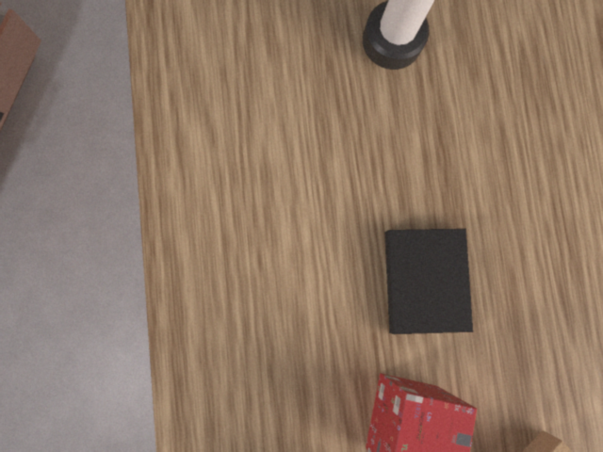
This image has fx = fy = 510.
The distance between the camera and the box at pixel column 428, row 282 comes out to 54.0 centimeters.
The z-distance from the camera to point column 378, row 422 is 50.6 centimeters.
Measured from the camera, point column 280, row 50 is 58.8 centimeters away.
